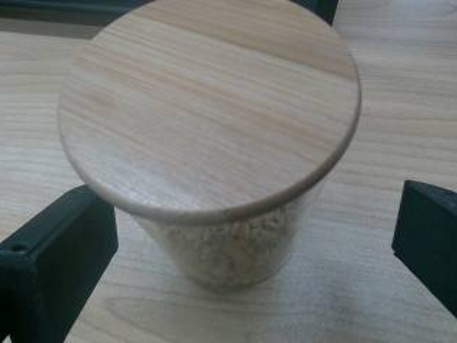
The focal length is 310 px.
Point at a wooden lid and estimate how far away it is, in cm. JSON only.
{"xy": [209, 100], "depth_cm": 6.4}
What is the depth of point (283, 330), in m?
0.115
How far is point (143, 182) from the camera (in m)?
0.055
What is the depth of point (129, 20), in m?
0.079
